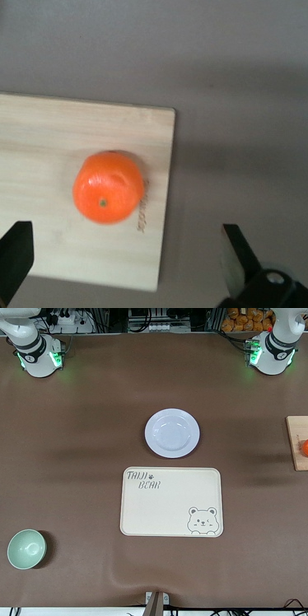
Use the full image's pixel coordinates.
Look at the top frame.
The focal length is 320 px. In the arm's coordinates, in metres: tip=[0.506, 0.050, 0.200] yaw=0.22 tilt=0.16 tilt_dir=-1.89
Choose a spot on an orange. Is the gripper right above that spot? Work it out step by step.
Orange: pixel (108, 186)
Going straight down, the gripper lands at: (152, 136)
Gap right in the image ≈ -0.041 m
Gap up in the image ≈ -0.035 m
Image right, in the arm's axes = (cos(yaw), sin(yaw)) = (cos(0.22), sin(0.22)) = (0.976, 0.218)
Image up, in the arm's axes = (-sin(yaw), cos(yaw)) = (-0.218, 0.976)
Move = gap right × image right + gap up × image up = -0.041 × (0.976, 0.218) + (-0.035) × (-0.218, 0.976) = (-0.032, -0.043) m
New position = tip + move = (0.506, 0.050) + (-0.032, -0.043) = (0.474, 0.007) m
Distance to move = √((-0.032)² + (-0.043)²) = 0.054 m
Lined up (within 0.02 m)? 0.054 ≥ 0.02, so no
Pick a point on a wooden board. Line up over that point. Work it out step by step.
Wooden board: pixel (21, 165)
Going straight down, the gripper lands at: (152, 136)
Gap right in the image ≈ -0.156 m
Gap up in the image ≈ -0.036 m
Image right, in the arm's axes = (cos(yaw), sin(yaw)) = (cos(0.22), sin(0.22)) = (0.976, 0.218)
Image up, in the arm's axes = (-sin(yaw), cos(yaw)) = (-0.218, 0.976)
Move = gap right × image right + gap up × image up = -0.156 × (0.976, 0.218) + (-0.036) × (-0.218, 0.976) = (-0.144, -0.069) m
New position = tip + move = (0.506, 0.050) + (-0.144, -0.069) = (0.362, -0.019) m
Distance to move = √((-0.144)² + (-0.069)²) = 0.160 m
Already lined up (within 0.02 m)? 0.160 ≥ 0.02, so no
